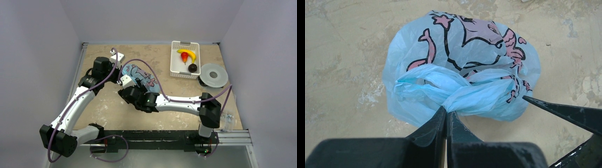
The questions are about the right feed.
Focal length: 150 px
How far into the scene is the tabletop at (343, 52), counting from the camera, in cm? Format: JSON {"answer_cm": 34.6}
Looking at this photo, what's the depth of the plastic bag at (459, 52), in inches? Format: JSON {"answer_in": 8.3}
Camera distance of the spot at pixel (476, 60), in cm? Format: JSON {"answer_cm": 22.4}
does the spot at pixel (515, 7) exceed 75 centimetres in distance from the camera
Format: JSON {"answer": false}
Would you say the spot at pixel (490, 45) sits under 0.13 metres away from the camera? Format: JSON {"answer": false}
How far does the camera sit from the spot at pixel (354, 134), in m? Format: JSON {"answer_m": 0.330}
